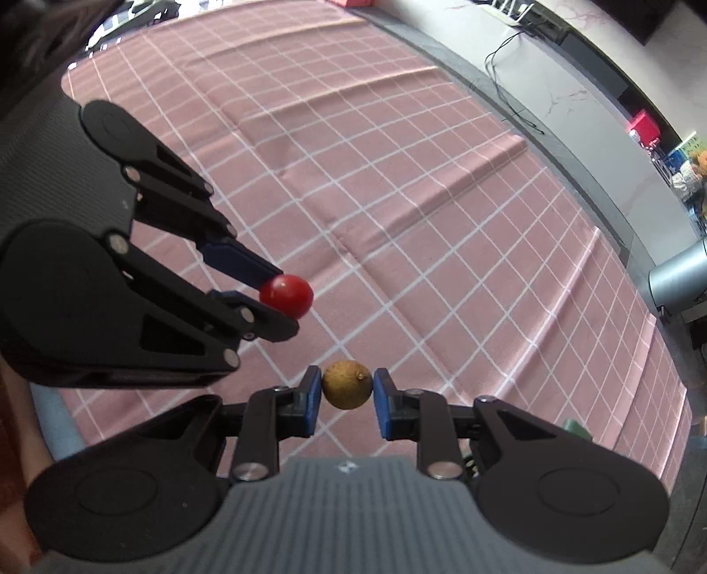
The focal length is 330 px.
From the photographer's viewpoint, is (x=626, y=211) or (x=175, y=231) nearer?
(x=175, y=231)

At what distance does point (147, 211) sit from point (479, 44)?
5.574ft

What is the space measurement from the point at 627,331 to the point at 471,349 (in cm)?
26.9

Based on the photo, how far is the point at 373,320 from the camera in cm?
24.8

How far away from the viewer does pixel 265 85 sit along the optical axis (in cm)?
31.9

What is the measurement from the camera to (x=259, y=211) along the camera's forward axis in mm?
259

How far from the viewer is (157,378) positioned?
8.3cm

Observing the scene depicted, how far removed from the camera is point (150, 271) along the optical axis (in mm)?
92

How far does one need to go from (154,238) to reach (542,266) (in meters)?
0.37

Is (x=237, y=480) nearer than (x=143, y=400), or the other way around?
(x=237, y=480)

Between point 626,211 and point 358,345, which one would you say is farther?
point 626,211

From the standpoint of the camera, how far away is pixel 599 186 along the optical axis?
1.15 meters

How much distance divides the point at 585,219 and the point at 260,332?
446 mm

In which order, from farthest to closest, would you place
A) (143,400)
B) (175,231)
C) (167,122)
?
1. (167,122)
2. (143,400)
3. (175,231)

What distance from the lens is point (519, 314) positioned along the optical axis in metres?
0.28

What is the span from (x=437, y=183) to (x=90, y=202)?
0.30 metres

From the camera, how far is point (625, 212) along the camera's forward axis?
3.611 ft

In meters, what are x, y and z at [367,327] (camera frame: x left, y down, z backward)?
(-0.013, 0.022, -0.245)

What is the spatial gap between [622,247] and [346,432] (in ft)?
4.80

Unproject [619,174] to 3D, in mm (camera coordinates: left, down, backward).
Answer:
(-1201, -553, -1031)

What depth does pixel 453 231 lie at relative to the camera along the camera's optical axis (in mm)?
297

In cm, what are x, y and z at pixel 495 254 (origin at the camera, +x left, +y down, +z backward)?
(-14.1, -4.2, -30.0)

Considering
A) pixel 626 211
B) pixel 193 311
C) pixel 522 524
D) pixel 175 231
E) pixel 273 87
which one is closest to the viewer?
pixel 522 524
